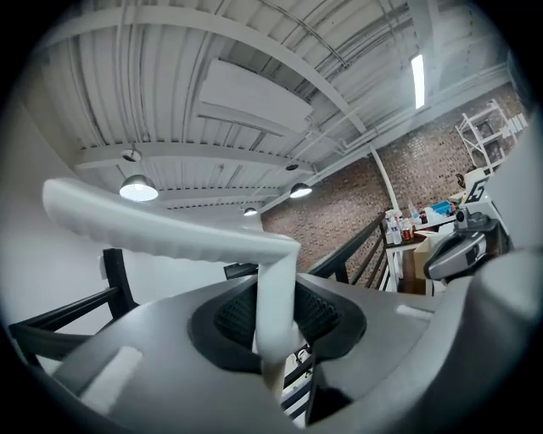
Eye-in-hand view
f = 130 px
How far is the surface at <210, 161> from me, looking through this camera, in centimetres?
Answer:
216 cm
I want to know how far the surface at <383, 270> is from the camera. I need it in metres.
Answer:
1.10 m
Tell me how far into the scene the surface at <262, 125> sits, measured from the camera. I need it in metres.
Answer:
1.68 m
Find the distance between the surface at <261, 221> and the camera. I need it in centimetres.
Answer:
700 cm
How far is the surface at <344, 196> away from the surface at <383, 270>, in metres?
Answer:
2.64 m
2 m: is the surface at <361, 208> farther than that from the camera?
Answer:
yes
